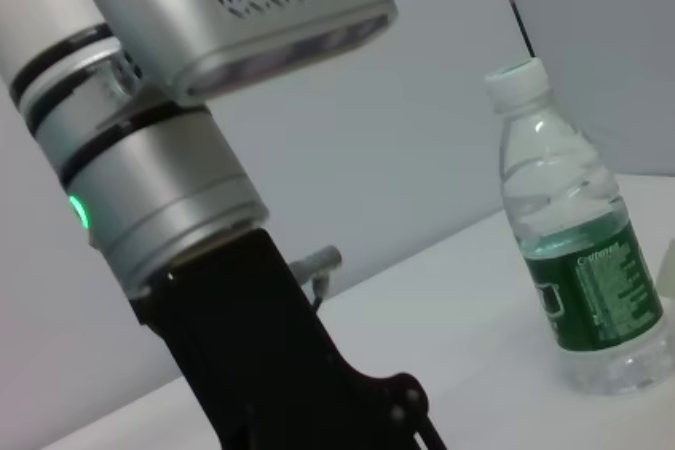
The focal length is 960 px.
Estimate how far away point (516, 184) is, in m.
0.503
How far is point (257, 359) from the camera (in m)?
0.321
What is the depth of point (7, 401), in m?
0.804
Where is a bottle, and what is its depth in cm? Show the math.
Position in the image: (567, 209)
Opposite edges: (514, 65), (631, 391)
Size in the image = sqrt((631 - 514)^2 + (391 - 65)^2) = 346 px
True size ≈ 18.2 cm
Depth = focal length * true size / size in the image = 960 * 18.2 / 346 = 50.5 cm
